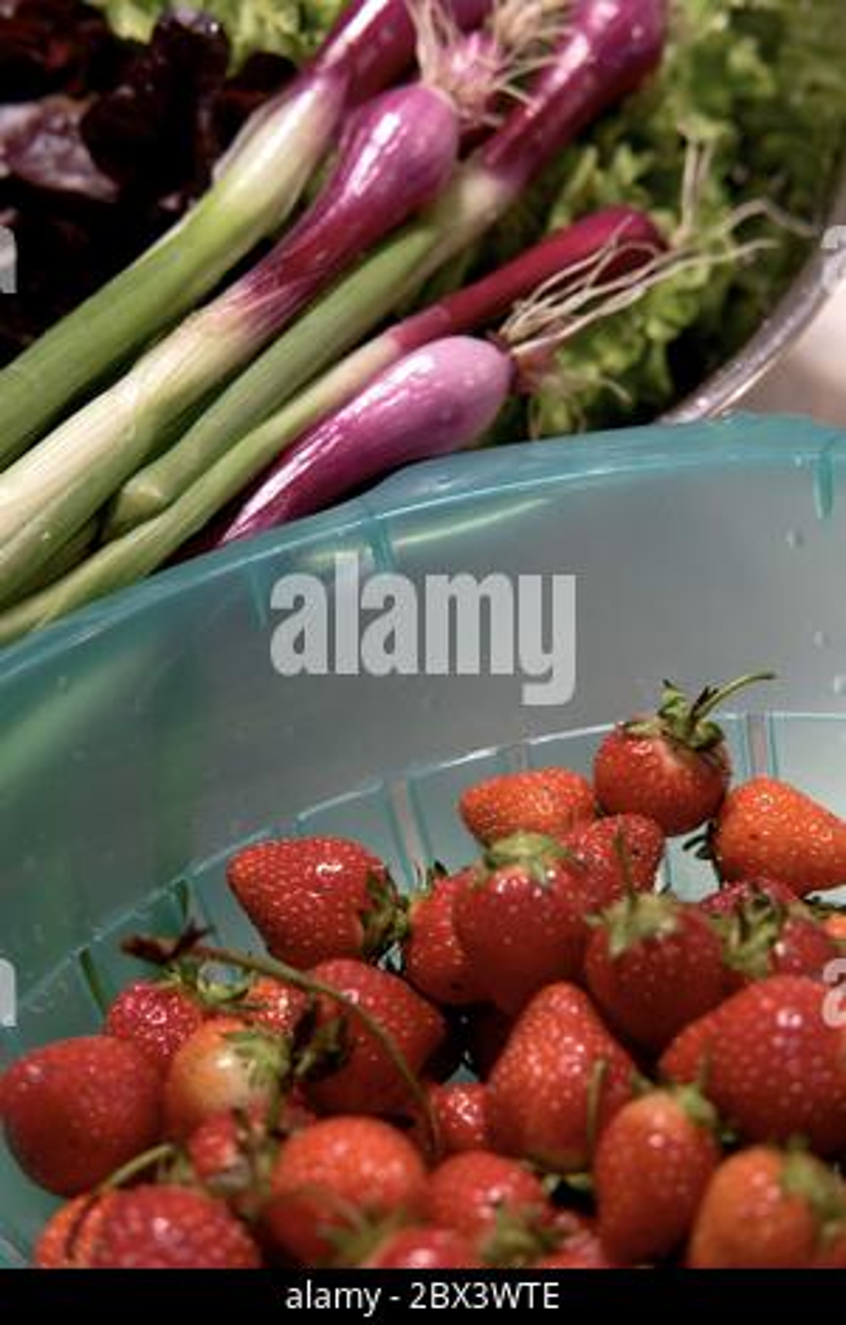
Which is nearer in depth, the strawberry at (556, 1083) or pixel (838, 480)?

strawberry at (556, 1083)

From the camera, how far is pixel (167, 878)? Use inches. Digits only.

26.7

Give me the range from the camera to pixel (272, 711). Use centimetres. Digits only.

69.2

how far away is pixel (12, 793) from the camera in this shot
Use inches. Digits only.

25.6

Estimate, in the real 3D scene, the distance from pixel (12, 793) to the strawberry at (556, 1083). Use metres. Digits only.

0.169

